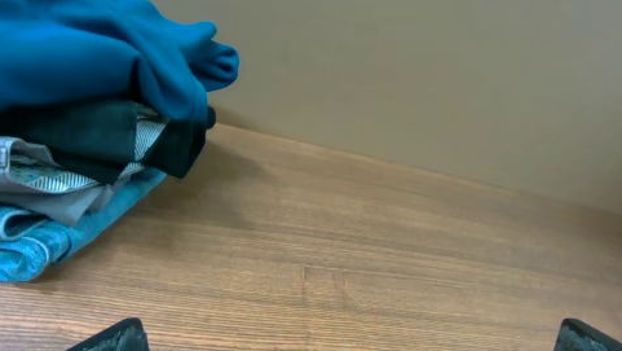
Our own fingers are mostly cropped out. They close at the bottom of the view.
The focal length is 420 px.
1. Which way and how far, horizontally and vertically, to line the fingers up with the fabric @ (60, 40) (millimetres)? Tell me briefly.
The offset is 191mm to the left and 41mm up.
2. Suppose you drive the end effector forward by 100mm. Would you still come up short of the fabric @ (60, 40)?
Yep
